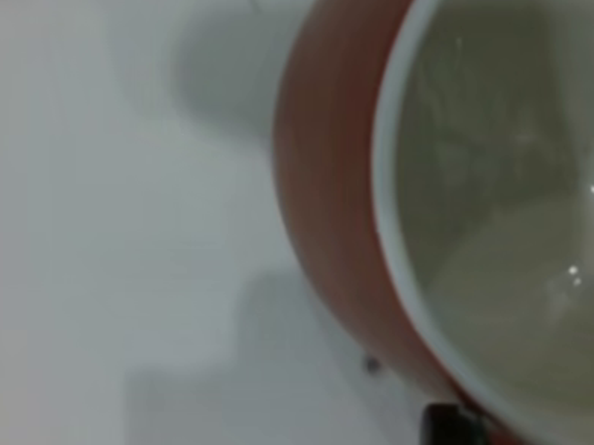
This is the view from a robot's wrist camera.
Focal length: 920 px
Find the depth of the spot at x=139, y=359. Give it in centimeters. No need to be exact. The depth is 20 cm.
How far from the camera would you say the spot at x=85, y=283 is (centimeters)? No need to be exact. About 20 cm from the camera.
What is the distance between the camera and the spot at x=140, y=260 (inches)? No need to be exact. Roughly 8 in.
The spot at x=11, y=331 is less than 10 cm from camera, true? No
